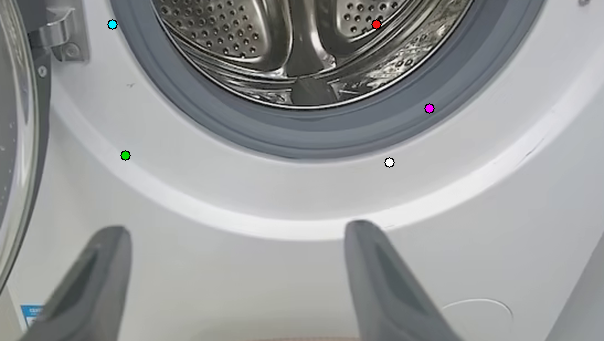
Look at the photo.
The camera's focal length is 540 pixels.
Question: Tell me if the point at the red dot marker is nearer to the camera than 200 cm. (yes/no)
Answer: Yes

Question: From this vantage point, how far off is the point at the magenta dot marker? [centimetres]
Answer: The range from the camera to the point at the magenta dot marker is 48.2 cm.

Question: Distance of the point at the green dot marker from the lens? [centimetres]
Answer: From the lens, the point at the green dot marker is about 47.2 cm away.

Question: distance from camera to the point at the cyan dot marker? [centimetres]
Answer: As far as I can tell, the point at the cyan dot marker is 41.5 cm from the camera.

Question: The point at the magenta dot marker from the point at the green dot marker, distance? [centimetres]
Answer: Going straight from the point at the magenta dot marker to the point at the green dot marker covers 26.9 cm.

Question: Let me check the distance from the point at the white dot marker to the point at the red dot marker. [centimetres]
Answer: A string stretched from the point at the white dot marker to the point at the red dot marker would measure 37.0 cm.

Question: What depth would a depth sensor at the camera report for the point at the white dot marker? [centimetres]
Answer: The point at the white dot marker lies at roughly 50.8 cm from the camera.

